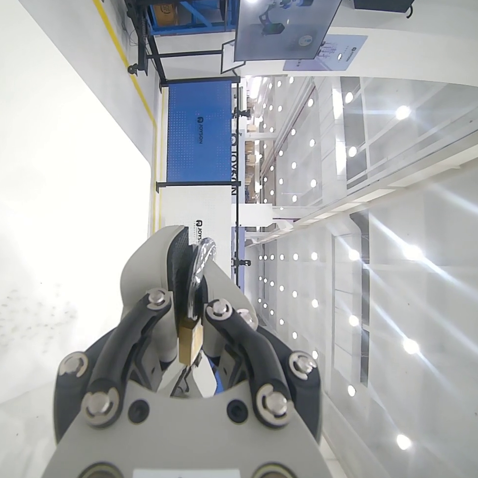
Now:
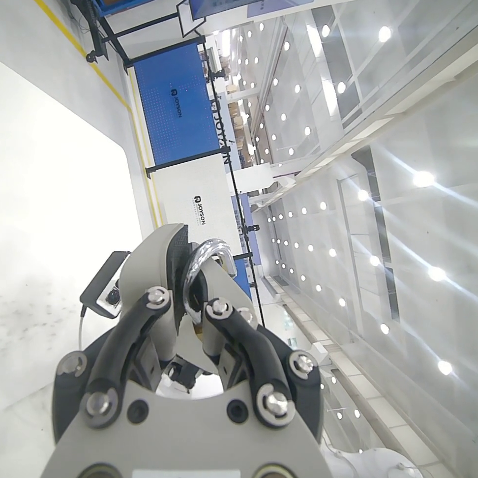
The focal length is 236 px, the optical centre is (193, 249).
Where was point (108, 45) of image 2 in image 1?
[150, 62]
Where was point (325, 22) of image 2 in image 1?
[350, 89]
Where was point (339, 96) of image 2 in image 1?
[348, 159]
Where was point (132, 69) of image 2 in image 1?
[166, 88]
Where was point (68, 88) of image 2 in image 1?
[104, 92]
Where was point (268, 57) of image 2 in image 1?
[292, 108]
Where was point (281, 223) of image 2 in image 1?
[271, 263]
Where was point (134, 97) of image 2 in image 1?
[162, 114]
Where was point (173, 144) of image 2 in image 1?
[188, 166]
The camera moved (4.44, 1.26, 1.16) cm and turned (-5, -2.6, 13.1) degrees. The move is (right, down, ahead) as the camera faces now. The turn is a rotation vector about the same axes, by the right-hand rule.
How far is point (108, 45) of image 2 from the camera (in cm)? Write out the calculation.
Match in image 1: (150, 62)
Lens distortion: too large to triangulate
Depth by eye ≈ 251.7 cm
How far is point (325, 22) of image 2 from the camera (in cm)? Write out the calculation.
Match in image 1: (350, 89)
Lens distortion: too large to triangulate
Depth by eye ≈ 431.1 cm
